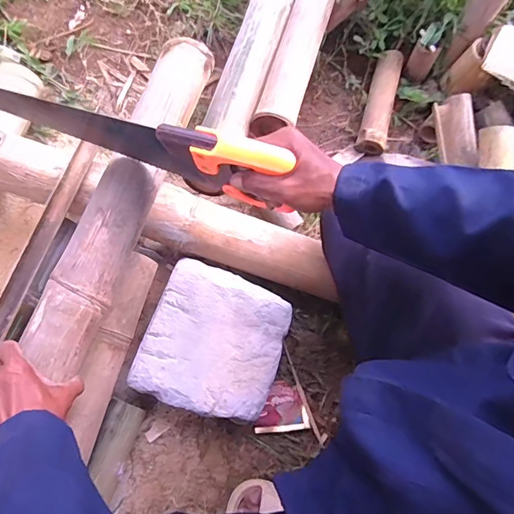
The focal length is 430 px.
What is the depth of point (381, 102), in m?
0.85
